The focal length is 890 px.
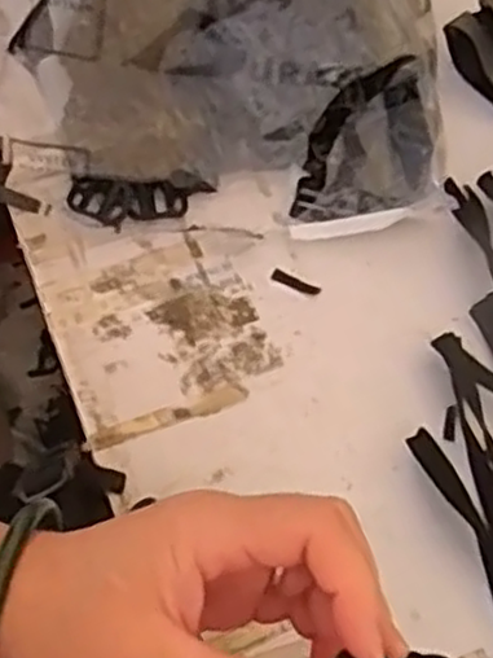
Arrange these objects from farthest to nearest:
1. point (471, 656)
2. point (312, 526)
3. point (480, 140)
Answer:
point (480, 140) > point (471, 656) > point (312, 526)

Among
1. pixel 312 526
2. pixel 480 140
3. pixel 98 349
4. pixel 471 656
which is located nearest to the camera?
pixel 312 526

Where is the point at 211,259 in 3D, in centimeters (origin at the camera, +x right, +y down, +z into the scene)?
(-2.0, -4.0, 50.8)

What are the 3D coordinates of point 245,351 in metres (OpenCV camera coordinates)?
(-0.001, 0.012, 0.485)

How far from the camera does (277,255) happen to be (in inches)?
20.00

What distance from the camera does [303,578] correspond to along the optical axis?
0.31 meters

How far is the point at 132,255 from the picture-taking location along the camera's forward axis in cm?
50.4

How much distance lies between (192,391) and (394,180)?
173 millimetres

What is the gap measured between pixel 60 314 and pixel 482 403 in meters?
0.23

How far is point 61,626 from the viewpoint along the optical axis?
27.9 cm

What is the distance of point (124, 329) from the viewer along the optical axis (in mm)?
488

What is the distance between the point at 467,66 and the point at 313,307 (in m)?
0.19

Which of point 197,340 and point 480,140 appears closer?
point 197,340

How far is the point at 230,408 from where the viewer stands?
0.47 meters

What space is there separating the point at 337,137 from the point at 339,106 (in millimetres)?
18

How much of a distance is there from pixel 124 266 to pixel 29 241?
0.06m

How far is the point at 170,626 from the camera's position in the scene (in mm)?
271

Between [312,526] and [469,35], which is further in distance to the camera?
[469,35]

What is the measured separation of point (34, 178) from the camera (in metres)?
0.51

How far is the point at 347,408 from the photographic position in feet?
1.58

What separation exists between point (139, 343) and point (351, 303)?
122 millimetres

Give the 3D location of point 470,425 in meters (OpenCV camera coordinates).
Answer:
(0.117, 0.050, 0.463)
